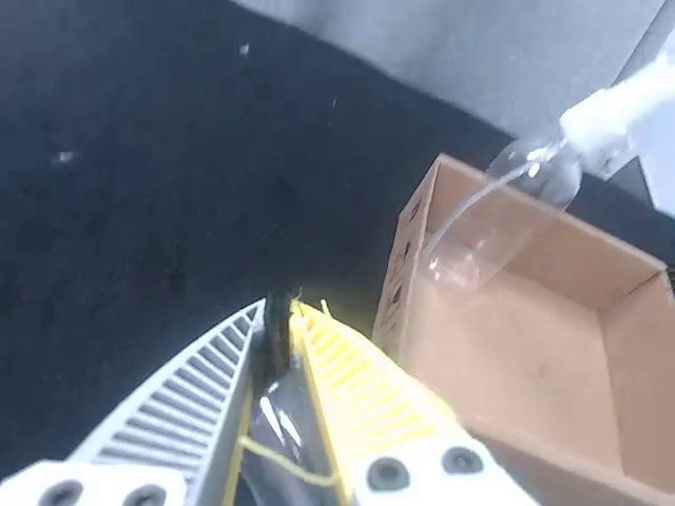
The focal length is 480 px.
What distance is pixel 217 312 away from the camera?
0.24m

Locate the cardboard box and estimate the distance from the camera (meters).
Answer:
(548, 349), 0.294 meters

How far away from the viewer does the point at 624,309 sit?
30.5 cm

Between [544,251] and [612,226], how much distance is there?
0.15 metres

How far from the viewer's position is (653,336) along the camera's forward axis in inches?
11.05

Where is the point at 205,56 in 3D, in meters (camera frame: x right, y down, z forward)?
(-0.093, -0.150, 0.375)

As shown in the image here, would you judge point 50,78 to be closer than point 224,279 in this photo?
No

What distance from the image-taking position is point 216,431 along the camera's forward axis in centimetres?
8.7

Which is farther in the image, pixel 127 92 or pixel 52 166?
pixel 127 92

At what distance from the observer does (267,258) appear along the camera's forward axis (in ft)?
0.88

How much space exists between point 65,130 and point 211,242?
11.2 cm

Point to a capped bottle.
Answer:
[506,201]

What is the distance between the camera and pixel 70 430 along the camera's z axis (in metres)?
0.18

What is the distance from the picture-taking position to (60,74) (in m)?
0.31

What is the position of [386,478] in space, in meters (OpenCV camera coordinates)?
(0.010, 0.036, 0.076)

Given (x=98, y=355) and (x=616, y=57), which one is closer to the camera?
(x=98, y=355)

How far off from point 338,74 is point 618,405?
32.8 centimetres

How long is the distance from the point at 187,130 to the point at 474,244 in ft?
0.65

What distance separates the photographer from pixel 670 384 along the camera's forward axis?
0.843ft
